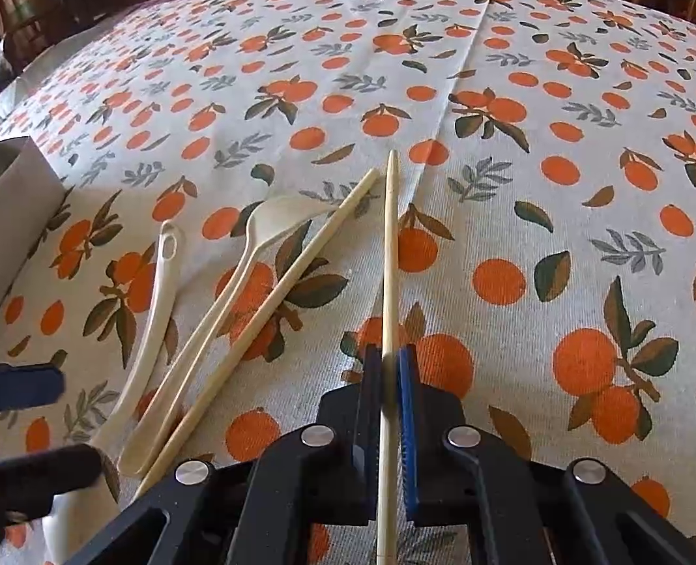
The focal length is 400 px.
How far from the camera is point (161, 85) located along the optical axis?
311 mm

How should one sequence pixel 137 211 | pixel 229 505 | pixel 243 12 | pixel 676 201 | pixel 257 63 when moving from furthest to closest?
pixel 243 12
pixel 257 63
pixel 137 211
pixel 676 201
pixel 229 505

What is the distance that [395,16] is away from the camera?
1.038ft

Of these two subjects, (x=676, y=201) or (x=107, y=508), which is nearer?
(x=107, y=508)

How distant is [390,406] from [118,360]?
12.4cm

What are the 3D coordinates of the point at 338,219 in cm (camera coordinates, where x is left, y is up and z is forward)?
(0.4, 2.7, 17.4)

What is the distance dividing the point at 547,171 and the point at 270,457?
17.8 centimetres

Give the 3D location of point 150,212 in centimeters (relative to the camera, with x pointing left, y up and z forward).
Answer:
(11.4, 3.8, 20.7)

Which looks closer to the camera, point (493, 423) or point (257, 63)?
point (493, 423)

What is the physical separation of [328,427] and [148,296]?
12.9cm

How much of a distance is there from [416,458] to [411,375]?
29mm

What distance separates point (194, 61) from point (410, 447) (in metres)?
0.388

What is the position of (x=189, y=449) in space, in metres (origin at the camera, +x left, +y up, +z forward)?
(0.059, -0.062, 0.131)

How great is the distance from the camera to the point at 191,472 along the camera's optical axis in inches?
2.78

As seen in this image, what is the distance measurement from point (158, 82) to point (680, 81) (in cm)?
47.1

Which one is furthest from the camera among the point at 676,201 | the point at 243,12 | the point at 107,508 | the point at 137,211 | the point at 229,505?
the point at 243,12

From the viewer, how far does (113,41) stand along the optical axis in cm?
49.7

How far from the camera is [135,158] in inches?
9.66

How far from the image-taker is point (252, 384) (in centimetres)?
14.2

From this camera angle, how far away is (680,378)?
0.360ft

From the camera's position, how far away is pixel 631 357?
119 millimetres

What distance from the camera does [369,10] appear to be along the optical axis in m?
0.334

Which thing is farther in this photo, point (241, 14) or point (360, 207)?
point (241, 14)
